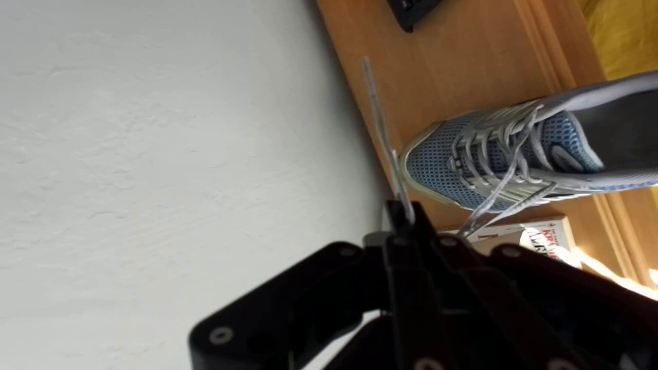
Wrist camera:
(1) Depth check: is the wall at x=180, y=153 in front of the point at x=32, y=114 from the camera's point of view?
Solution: No.
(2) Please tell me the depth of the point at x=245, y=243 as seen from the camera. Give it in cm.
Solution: That's 38.9 cm.
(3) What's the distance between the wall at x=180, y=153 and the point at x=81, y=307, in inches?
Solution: Estimated: 6.1 in.
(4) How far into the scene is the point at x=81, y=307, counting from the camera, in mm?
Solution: Roughly 289 mm from the viewpoint.
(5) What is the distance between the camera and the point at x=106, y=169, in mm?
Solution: I'd estimate 324 mm.
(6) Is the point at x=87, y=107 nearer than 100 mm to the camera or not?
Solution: No.
